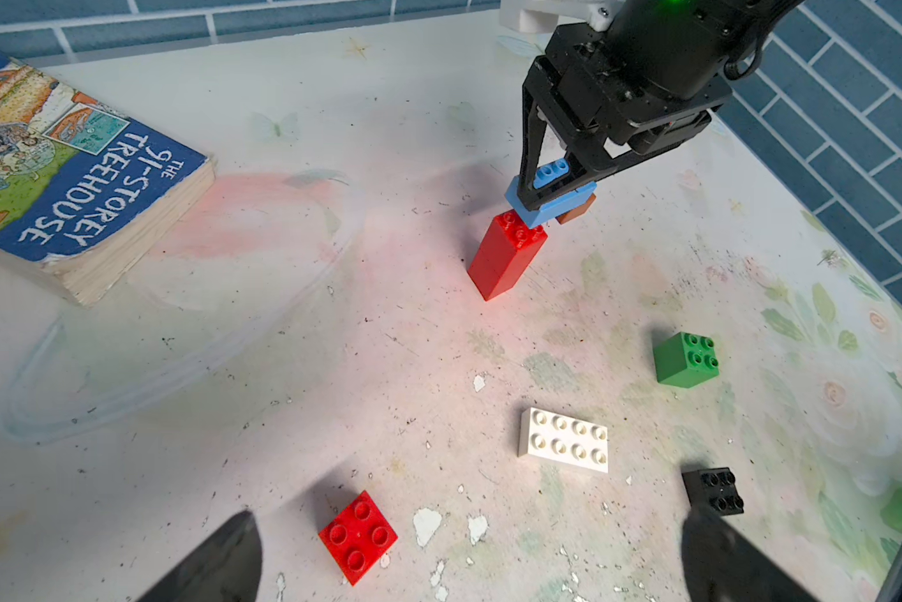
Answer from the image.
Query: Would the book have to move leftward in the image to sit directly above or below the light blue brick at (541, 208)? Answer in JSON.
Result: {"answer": "no"}
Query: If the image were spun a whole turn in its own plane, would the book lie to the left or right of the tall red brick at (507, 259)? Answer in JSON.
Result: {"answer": "left"}
